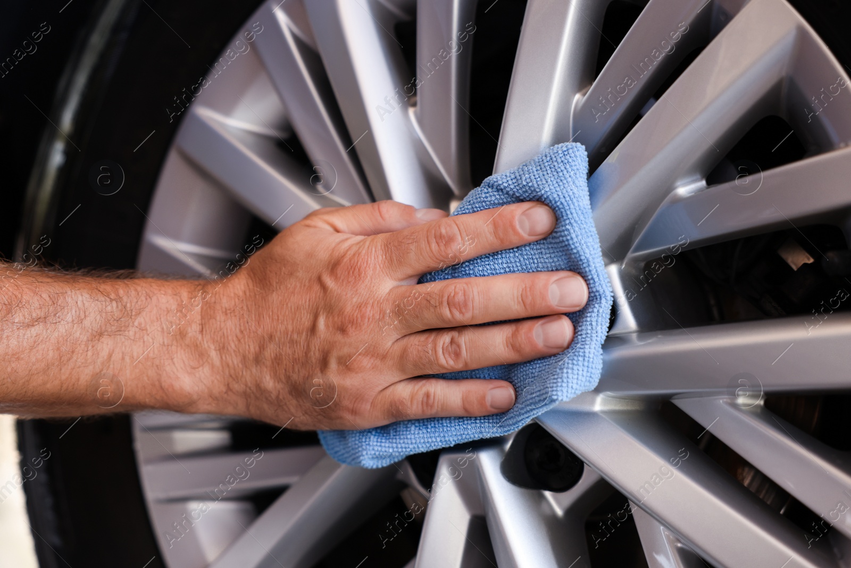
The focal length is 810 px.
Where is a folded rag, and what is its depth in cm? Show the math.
Position in the image: (528, 258)
Opposite edges: (383, 465), (587, 158)
Apparent size = √((587 − 383)² + (465 − 158)²) = 369 px
Physical size ≈ 17.5 cm
Distance = focal length × physical size / apparent size = 810 × 17.5 / 369 = 38.4 cm
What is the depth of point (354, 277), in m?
0.43
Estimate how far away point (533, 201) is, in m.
0.39
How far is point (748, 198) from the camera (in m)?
0.37
